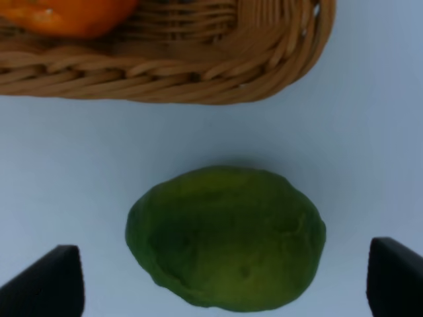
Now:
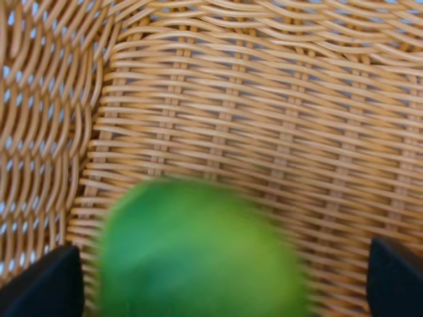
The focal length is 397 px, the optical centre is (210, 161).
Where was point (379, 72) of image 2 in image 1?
out of view
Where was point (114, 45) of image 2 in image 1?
out of view
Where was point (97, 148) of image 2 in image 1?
out of view
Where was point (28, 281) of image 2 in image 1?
on the gripper
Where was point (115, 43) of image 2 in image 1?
out of view
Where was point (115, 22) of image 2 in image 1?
out of view
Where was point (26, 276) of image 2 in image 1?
on the gripper
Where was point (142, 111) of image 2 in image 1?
out of view
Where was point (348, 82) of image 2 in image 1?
out of view
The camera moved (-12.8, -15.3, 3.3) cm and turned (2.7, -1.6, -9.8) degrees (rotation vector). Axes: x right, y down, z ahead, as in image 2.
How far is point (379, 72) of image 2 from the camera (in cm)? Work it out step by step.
In image 1: out of view, so can't triangulate
Estimated depth ≈ 16.2 cm
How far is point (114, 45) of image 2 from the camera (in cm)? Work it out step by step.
In image 1: out of view, so can't triangulate
Estimated depth ≈ 16.6 cm
